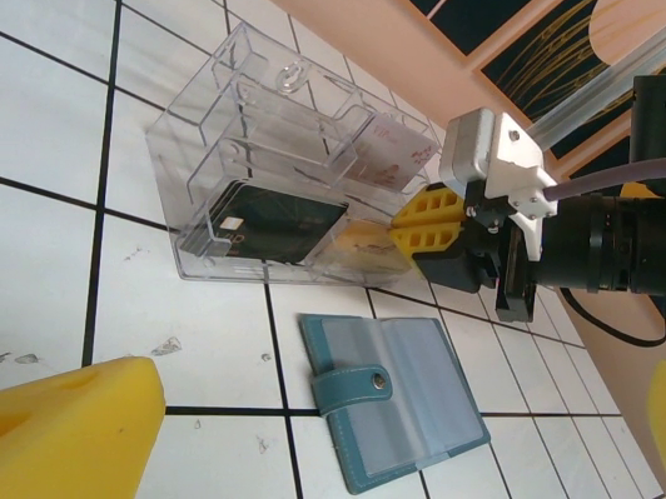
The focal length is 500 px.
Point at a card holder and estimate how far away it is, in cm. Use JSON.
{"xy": [396, 424], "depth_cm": 30.3}
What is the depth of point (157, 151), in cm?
29.8
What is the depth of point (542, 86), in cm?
90.1
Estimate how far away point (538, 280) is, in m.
0.299
